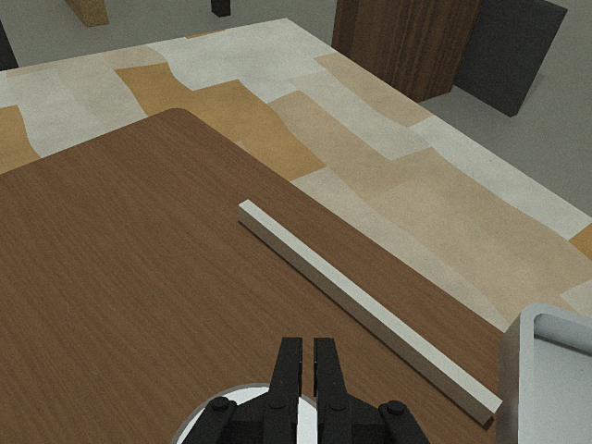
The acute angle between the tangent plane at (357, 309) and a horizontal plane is 89°.
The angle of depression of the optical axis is 45°.
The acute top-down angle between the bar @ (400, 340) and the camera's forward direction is 49°.
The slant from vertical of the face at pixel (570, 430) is 90°.
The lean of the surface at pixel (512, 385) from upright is 0°.
